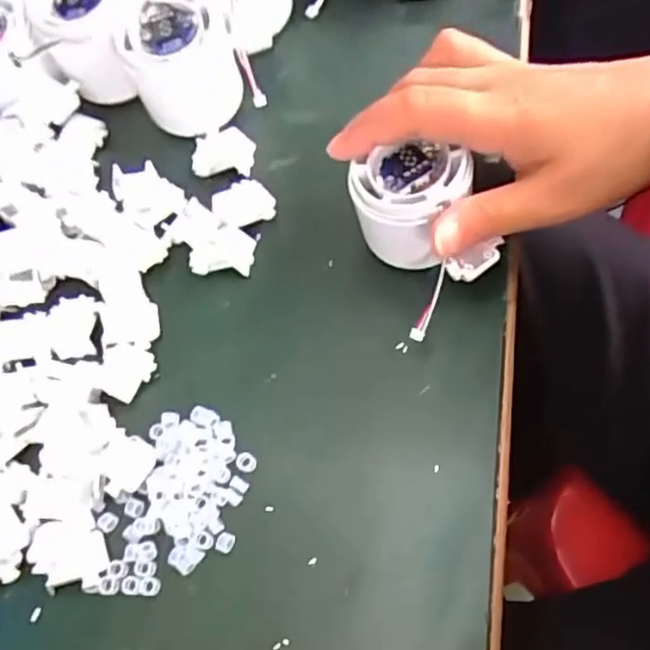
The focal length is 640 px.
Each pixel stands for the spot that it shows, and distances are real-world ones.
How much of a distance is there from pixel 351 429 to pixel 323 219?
0.12 meters

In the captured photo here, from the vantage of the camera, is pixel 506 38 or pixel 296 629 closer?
pixel 296 629

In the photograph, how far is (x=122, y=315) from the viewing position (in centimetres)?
37.1

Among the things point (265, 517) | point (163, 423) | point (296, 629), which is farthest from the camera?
point (163, 423)

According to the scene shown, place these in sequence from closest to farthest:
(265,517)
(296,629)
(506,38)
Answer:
(296,629)
(265,517)
(506,38)

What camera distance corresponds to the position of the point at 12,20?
423mm

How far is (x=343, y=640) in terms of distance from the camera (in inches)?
10.74

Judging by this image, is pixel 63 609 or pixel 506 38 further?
pixel 506 38

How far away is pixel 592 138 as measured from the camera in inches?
11.51

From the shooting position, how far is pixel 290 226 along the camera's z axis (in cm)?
38.0

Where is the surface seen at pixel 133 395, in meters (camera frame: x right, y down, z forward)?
(-0.100, 0.041, 0.349)

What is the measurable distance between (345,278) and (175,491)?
0.14 meters

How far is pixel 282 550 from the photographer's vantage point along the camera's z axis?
29.7 centimetres

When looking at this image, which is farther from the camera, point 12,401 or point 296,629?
point 12,401

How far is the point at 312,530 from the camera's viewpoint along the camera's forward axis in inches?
11.80

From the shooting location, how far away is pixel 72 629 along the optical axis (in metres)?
0.30

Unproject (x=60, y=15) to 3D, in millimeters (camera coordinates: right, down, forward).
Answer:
(-143, -162, 415)

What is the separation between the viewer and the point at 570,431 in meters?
0.46

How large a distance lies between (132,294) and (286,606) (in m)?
0.19

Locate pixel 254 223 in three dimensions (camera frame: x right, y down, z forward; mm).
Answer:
(-37, -50, 380)

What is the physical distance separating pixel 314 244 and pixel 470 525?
0.18 metres

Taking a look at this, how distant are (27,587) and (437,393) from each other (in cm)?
22.6

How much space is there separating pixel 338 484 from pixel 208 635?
0.310ft
